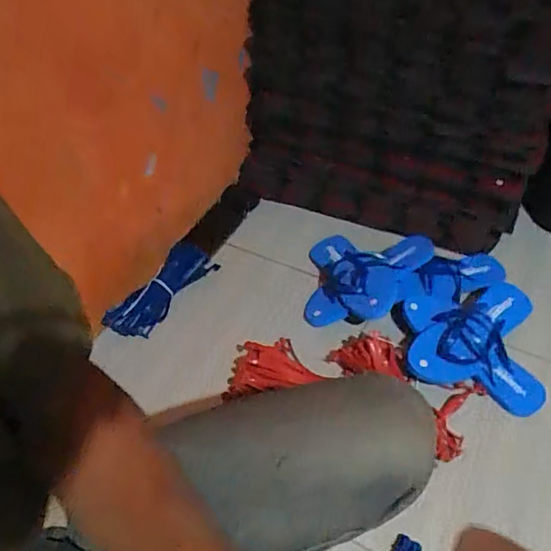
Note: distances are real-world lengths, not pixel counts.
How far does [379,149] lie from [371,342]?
45.1 cm

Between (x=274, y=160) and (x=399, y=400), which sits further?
(x=274, y=160)

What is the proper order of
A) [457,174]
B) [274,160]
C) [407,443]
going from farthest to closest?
[274,160] → [457,174] → [407,443]

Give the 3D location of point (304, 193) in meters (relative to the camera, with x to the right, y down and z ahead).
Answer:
(0.065, -0.187, 1.173)

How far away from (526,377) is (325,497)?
1.822 ft

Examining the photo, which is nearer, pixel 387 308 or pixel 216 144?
pixel 387 308

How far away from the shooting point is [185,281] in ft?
3.230

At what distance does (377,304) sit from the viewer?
2.776 feet

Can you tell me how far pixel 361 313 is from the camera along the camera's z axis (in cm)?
85.4

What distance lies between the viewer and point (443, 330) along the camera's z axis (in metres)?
0.806

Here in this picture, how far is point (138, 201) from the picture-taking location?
936 millimetres

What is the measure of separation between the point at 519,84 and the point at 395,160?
0.251 m

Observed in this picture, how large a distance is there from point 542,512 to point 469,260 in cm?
42.8

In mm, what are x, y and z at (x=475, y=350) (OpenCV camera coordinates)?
(308, 116, 793)

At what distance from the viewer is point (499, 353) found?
80.7 centimetres

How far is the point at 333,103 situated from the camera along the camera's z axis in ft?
3.268

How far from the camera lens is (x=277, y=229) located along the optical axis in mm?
1084

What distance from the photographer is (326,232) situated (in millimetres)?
1083

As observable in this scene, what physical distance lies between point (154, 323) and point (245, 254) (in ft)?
0.741

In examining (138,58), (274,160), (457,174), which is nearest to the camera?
(138,58)

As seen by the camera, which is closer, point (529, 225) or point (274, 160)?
point (529, 225)

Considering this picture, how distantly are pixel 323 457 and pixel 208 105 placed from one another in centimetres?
74.0

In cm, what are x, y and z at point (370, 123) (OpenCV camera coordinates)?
(18.6, -29.9, 101.0)
